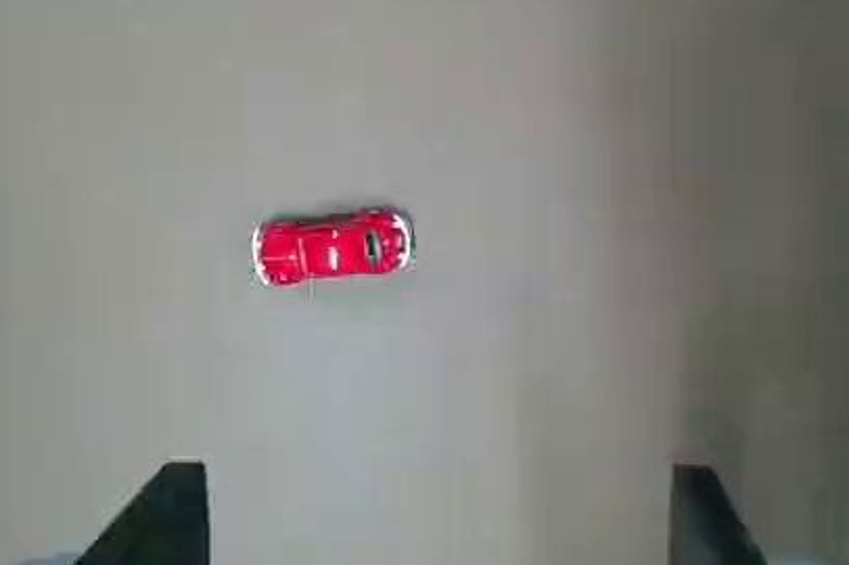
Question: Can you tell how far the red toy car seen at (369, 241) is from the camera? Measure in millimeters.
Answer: approximately 589mm

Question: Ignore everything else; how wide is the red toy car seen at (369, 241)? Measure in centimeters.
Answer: approximately 4.3cm

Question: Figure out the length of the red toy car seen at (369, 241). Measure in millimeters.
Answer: approximately 117mm

